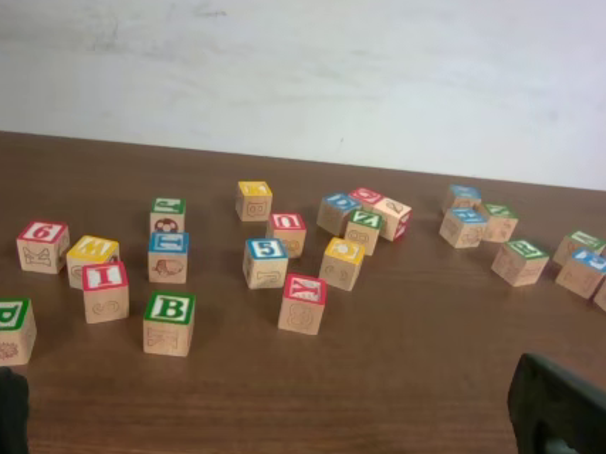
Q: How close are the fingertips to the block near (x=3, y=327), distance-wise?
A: 0.24 metres.
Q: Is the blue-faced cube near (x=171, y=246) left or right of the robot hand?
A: Left.
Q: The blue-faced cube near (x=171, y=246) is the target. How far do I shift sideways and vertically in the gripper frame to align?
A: 0.07 metres to the left, 0.10 metres down.
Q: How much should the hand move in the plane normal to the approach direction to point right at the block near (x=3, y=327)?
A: 0.15 metres to the left, 0.10 metres down.
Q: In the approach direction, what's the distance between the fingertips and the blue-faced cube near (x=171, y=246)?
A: 0.25 metres.
